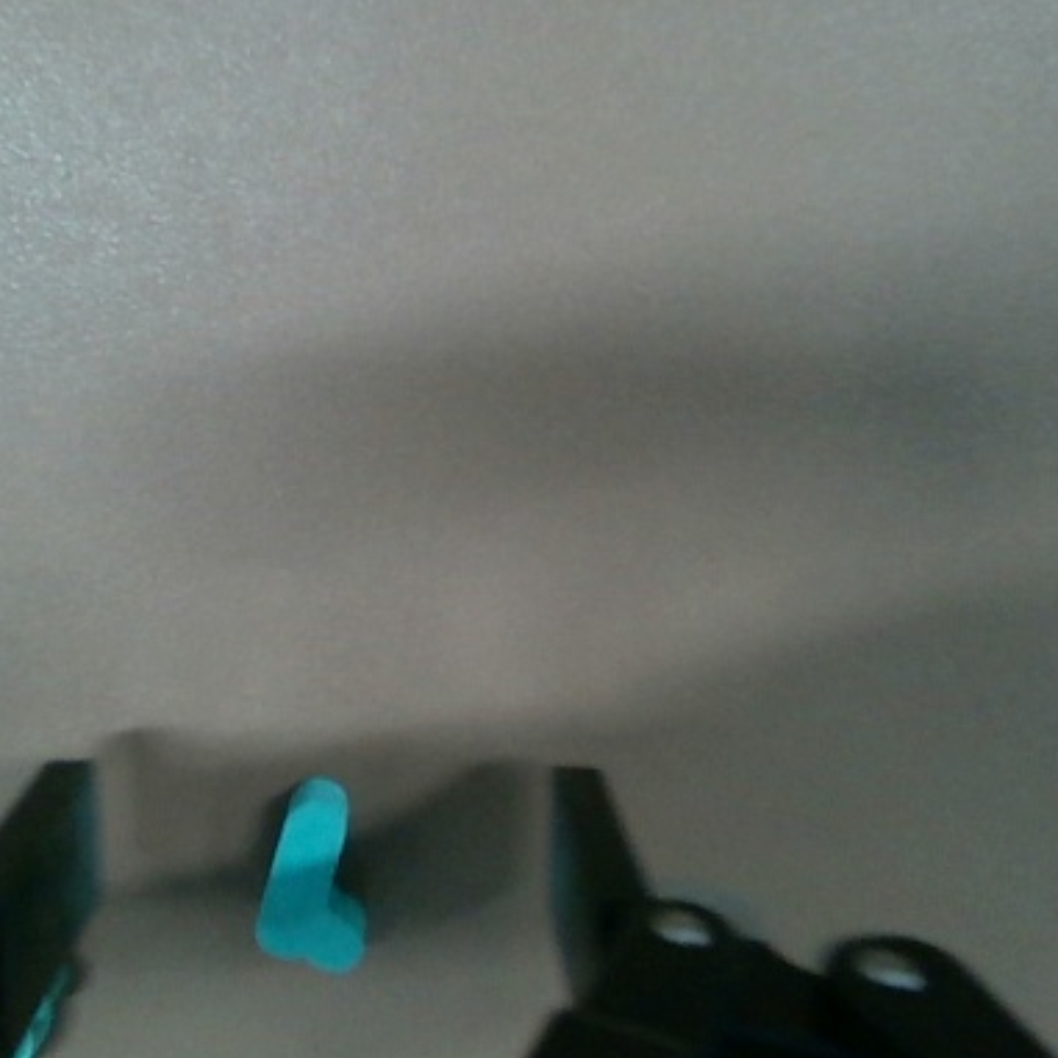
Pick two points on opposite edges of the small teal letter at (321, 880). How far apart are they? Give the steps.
True size ≈ 2.6 cm
Opposite edges: (304, 961), (342, 788)
Apparent size = √((342 - 304)² + (961 - 788)²) = 177 px
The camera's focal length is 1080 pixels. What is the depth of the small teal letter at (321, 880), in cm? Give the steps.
Distance = focal length × true size / apparent size = 1080 × 2.6 / 177 = 15.9 cm
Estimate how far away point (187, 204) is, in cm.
15.4
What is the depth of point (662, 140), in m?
0.15
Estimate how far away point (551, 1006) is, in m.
0.17
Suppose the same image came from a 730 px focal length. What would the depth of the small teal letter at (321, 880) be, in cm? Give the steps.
Distance = focal length × true size / apparent size = 730 × 2.6 / 177 = 10.7 cm
